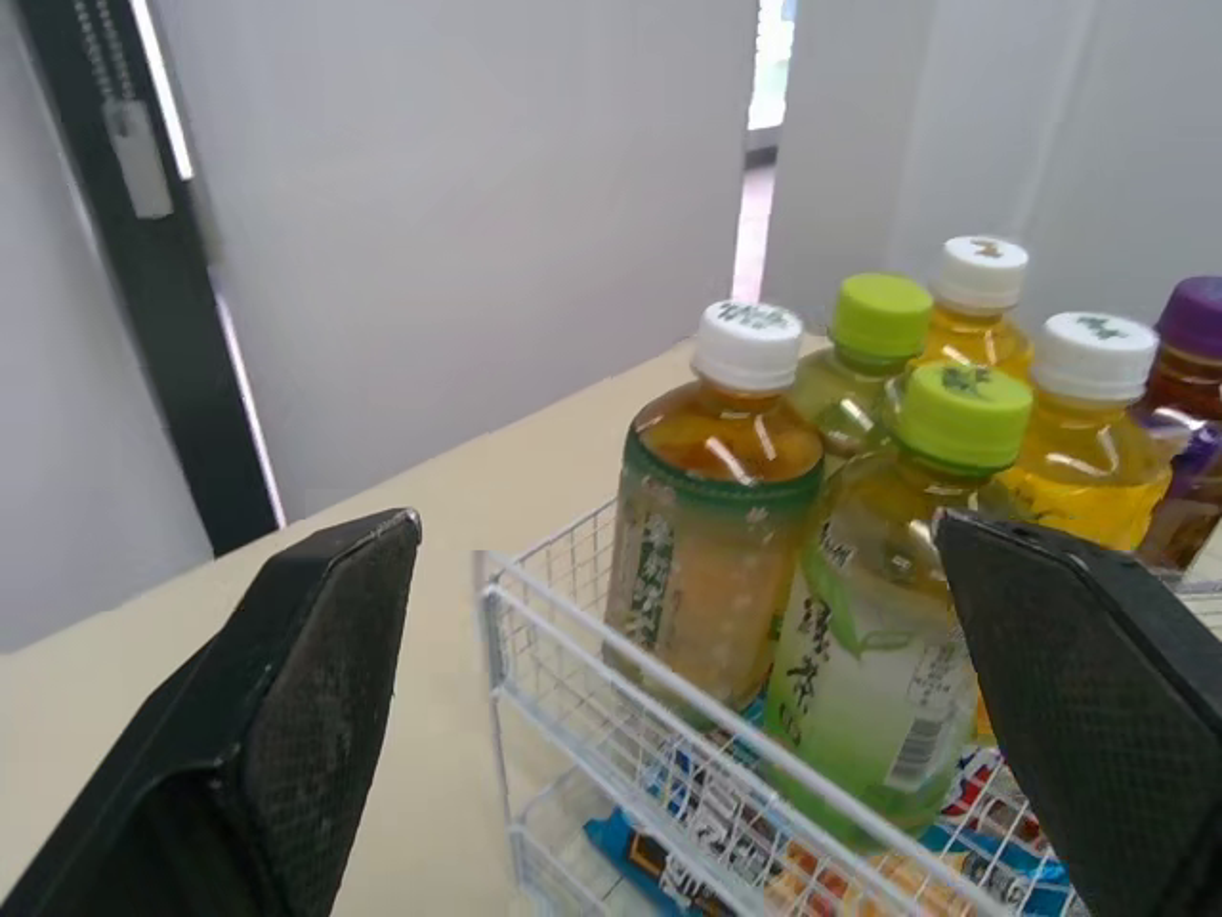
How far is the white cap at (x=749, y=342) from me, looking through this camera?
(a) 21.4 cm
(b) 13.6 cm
a
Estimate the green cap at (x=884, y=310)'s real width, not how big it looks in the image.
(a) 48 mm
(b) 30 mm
b
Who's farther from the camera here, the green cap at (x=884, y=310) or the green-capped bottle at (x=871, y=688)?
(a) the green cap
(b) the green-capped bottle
a
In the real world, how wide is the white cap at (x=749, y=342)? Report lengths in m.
0.031 m.
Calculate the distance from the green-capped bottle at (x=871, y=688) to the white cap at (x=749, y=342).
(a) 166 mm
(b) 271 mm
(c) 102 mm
c
